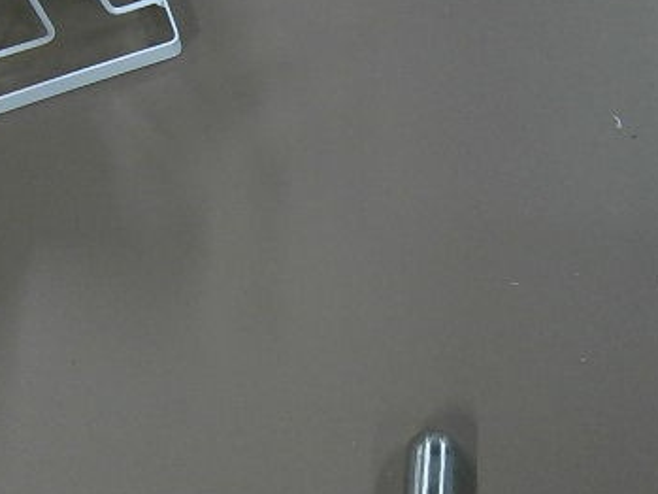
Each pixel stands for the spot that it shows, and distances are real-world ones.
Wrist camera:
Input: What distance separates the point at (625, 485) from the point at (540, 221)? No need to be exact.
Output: approximately 133 mm
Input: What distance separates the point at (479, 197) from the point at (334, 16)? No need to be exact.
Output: approximately 124 mm
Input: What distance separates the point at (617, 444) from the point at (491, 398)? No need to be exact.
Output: approximately 64 mm
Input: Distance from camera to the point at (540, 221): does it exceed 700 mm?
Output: no
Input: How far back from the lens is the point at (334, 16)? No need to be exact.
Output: approximately 464 mm
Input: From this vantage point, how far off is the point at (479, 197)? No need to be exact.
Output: approximately 442 mm
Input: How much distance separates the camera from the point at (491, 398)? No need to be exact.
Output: approximately 418 mm
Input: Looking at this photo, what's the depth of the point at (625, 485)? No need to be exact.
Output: approximately 410 mm
